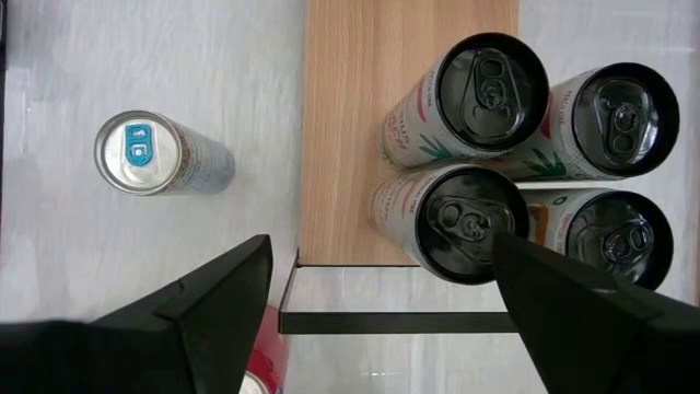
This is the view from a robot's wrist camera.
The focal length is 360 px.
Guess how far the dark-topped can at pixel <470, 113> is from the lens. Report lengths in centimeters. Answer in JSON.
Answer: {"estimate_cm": 16.1}
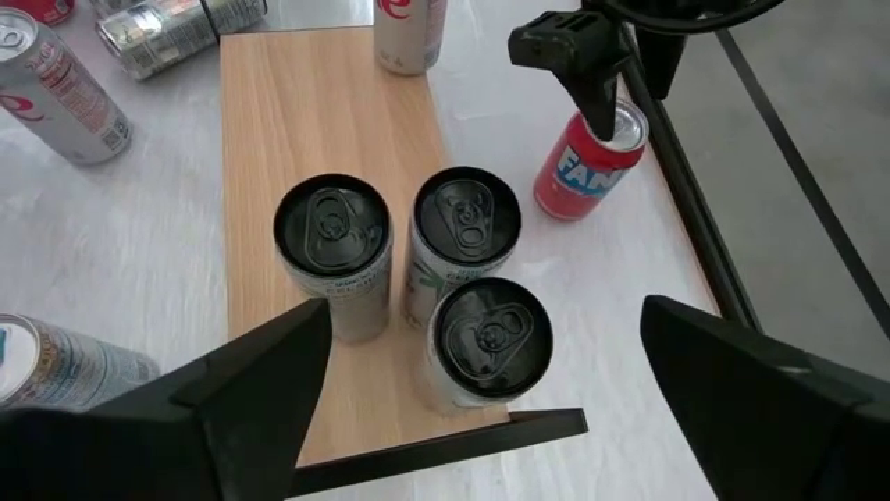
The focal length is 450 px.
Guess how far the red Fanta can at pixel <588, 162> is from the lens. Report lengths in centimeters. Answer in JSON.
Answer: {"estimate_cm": 36.2}
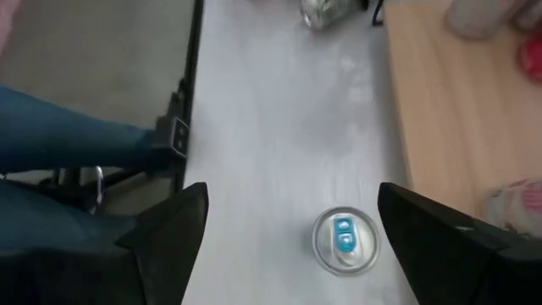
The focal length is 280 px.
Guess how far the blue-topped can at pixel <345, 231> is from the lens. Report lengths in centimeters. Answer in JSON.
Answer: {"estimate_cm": 20.8}
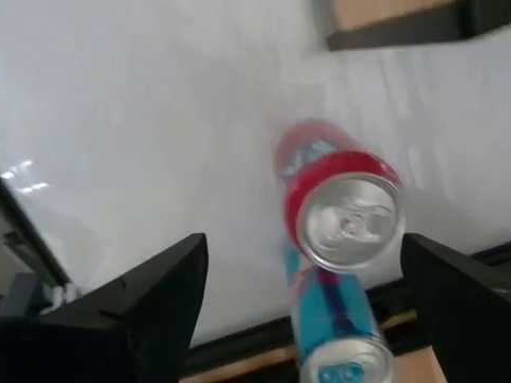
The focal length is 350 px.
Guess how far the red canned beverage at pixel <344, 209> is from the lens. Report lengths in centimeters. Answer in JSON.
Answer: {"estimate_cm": 17.0}
